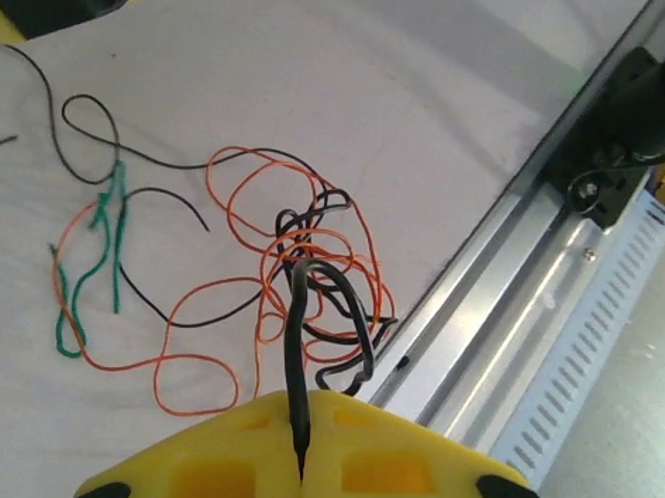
Q: How far apart are pixel (x=609, y=187) and pixel (x=552, y=490) in real space, point to point? Measure in cm.
A: Straight line: 23 cm.
Q: Pixel (x=607, y=263) — depth? Measure in cm.
A: Estimated at 43 cm.
Q: How much extra depth does pixel (x=552, y=490) have over pixel (x=114, y=206)? Measure in cm.
A: 6 cm farther.
Q: From the viewpoint of this shot, is pixel (x=485, y=66) under 20 cm away?
A: No.
